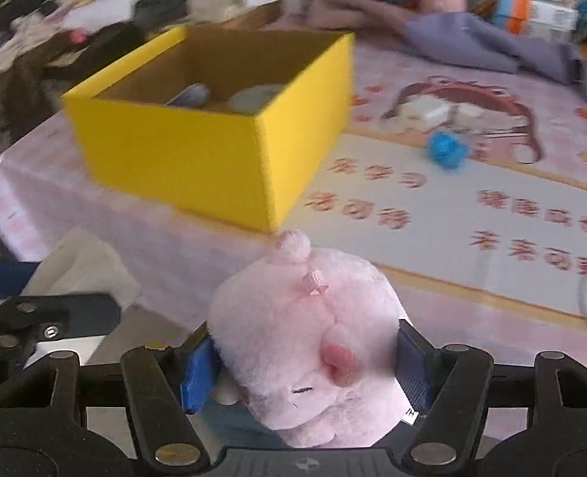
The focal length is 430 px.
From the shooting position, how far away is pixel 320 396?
115 millimetres

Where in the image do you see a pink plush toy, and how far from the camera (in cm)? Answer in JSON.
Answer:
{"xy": [308, 338], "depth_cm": 11.2}

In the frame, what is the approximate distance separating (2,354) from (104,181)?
1.234ft

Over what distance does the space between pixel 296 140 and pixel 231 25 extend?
48.0cm

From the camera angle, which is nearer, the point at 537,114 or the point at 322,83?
the point at 322,83

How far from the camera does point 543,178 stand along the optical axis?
1.395ft

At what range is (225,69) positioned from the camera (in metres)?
0.534

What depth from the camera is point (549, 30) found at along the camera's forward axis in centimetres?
61.2

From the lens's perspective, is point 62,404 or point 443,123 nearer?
point 62,404

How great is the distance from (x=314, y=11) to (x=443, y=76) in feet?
0.843

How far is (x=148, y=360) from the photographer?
89 millimetres

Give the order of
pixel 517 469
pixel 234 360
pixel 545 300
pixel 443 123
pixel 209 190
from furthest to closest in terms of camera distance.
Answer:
pixel 443 123
pixel 209 190
pixel 545 300
pixel 234 360
pixel 517 469

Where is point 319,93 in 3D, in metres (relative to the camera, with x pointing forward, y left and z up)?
(0.402, -0.024, 0.139)

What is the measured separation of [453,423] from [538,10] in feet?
2.604

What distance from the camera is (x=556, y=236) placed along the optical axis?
363 mm

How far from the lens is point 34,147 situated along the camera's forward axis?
0.551 meters

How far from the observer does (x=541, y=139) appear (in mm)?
481

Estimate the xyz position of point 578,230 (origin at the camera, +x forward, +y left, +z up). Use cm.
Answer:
(36.6, -28.3, 0.6)
